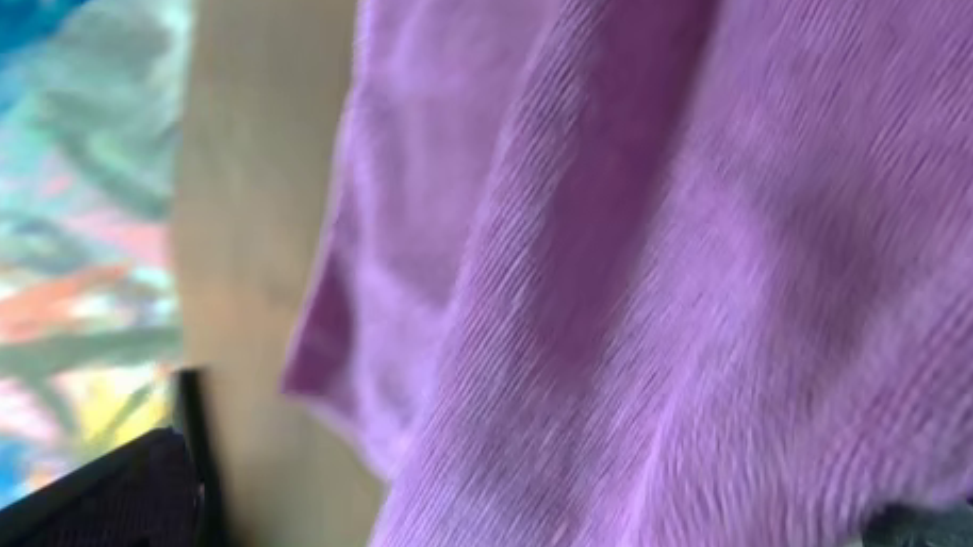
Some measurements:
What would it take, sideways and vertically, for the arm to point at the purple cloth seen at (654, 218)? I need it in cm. right 2.6 centimeters and up 1.9 centimeters
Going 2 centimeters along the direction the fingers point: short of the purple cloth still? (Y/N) Y
